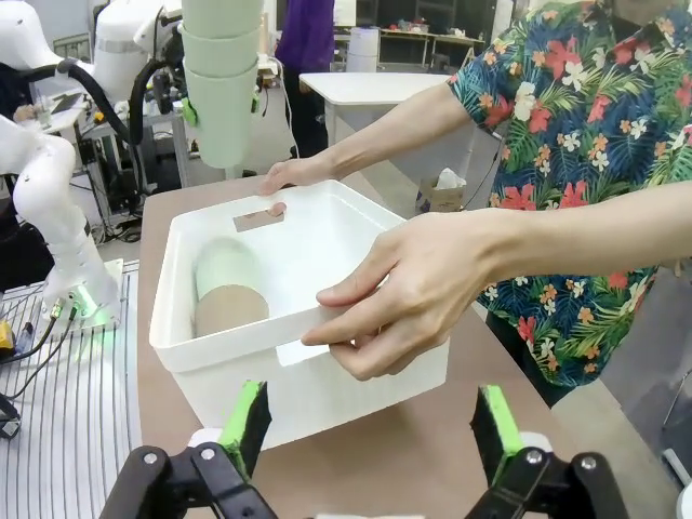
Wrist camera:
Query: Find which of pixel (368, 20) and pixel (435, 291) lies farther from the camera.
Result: Pixel (368, 20)
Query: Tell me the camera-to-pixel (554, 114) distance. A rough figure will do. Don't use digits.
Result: Forty-eight centimetres
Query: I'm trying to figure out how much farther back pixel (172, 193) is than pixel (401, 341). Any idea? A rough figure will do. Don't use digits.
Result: Seventy-two centimetres
